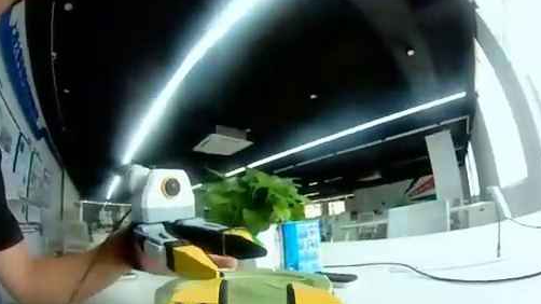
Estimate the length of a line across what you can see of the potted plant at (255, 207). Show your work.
Real size ≈ 20.3 cm
Edges: (242, 171), (264, 231)
Apparent size = √((264 − 242)² + (231 − 171)²) = 64 px
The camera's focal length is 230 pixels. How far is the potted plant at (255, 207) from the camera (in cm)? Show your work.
Distance = focal length × real size / apparent size = 230 × 20.3 / 64 = 73.0 cm
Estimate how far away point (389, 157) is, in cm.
500.2
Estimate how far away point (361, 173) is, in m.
5.48
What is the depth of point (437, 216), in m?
1.11
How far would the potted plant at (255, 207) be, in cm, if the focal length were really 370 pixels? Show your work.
Distance = focal length × real size / apparent size = 370 × 20.3 / 64 = 117.4 cm
